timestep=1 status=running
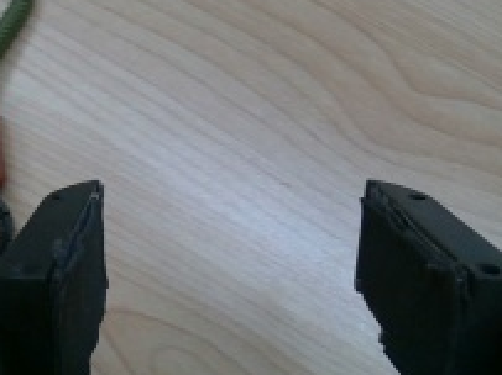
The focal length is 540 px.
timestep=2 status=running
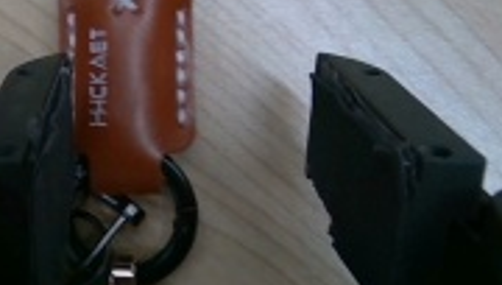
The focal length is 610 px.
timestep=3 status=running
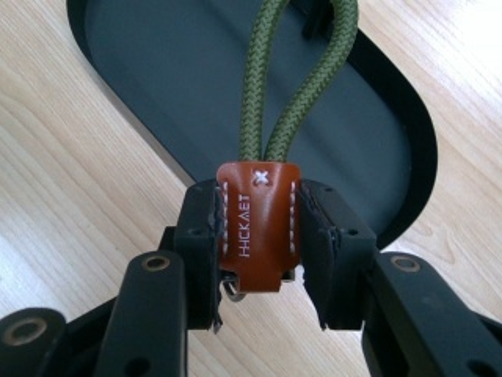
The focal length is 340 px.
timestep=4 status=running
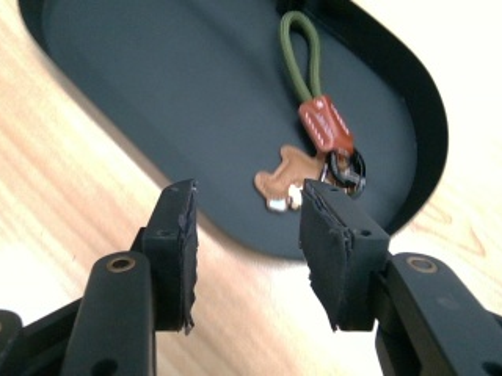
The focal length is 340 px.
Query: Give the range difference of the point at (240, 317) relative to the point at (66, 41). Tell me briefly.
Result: Around -0.034 m, I think.
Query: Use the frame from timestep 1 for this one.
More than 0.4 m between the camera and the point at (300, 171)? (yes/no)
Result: no
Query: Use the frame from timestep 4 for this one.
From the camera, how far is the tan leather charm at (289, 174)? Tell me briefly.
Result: It's 0.212 m away.
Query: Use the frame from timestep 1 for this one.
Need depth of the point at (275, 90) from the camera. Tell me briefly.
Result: That's 0.186 m.
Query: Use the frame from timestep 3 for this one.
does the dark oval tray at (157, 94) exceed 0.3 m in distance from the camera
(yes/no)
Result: no
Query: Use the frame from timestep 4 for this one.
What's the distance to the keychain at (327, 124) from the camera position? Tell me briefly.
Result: 0.206 m or so.
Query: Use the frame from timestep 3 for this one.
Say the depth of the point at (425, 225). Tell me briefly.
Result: 0.256 m or so.
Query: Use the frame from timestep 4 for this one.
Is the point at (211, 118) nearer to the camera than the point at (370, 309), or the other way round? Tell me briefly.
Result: That's the point at (370, 309).
